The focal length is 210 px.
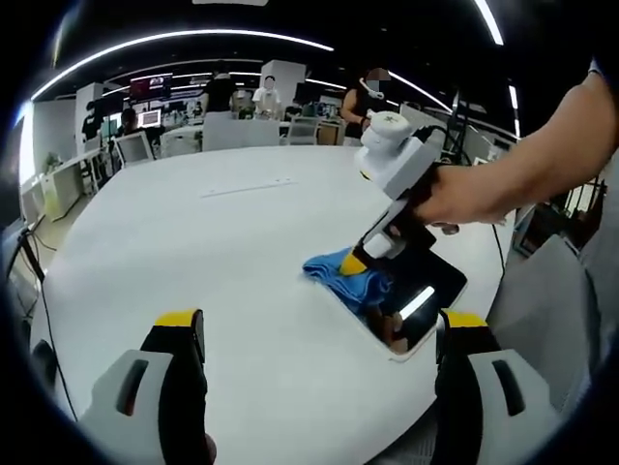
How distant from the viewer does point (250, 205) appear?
483 mm

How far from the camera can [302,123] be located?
289.5cm

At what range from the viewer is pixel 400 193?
18.5 centimetres

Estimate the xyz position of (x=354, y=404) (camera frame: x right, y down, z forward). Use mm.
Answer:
(37, 172, 147)

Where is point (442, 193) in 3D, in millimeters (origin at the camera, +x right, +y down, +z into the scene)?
(122, -37, 171)

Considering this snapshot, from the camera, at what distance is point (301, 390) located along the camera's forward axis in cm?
15.8

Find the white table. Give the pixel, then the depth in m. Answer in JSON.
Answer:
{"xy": [193, 252], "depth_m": 0.314}

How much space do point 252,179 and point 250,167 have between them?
17.2 centimetres

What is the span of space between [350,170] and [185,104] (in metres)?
5.676

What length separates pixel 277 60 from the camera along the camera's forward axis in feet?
13.320

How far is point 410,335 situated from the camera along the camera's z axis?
0.708ft

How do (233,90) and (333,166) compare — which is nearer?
(333,166)

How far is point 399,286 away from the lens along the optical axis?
29.1cm

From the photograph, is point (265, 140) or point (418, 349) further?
point (265, 140)

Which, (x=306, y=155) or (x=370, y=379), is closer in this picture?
(x=370, y=379)

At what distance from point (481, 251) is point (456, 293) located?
23.6 cm

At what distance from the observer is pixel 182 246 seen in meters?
0.321

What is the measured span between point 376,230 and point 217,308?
0.720 feet
